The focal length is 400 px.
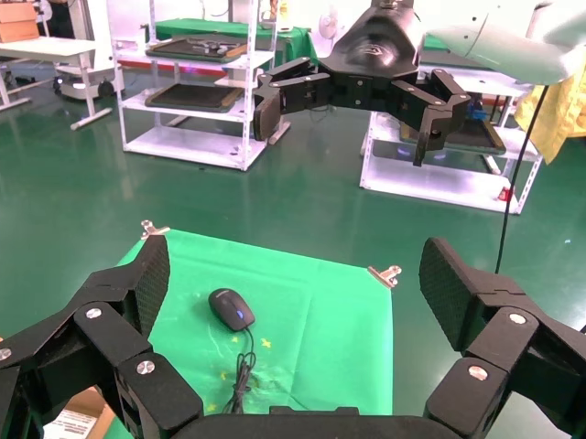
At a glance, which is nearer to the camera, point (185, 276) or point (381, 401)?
point (381, 401)

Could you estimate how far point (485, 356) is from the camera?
0.09 metres

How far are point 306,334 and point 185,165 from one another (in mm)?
2230

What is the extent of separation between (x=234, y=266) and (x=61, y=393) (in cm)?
79.6

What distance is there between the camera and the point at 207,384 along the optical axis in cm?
63.7

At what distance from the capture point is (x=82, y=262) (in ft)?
6.01

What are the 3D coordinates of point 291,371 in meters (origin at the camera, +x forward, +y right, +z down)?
(0.675, -0.003, 0.260)

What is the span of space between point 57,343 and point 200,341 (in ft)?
2.13

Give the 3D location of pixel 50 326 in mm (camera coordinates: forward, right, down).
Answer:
(98, -62, 27)

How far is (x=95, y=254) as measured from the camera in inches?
74.39

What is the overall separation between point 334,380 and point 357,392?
0.04 meters

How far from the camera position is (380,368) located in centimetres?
70.0

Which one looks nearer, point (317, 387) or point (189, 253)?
point (317, 387)

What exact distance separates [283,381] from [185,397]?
0.62 metres

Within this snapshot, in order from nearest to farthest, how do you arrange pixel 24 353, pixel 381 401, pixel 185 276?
pixel 24 353, pixel 381 401, pixel 185 276

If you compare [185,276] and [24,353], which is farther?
[185,276]

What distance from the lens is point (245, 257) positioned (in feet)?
3.02

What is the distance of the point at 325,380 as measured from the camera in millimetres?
667

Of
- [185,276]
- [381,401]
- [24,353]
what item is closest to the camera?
[24,353]

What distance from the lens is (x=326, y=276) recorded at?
0.89m

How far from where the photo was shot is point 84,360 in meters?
0.10

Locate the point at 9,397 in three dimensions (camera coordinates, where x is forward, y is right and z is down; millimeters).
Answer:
(76, -57, 36)

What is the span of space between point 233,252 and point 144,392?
0.86m
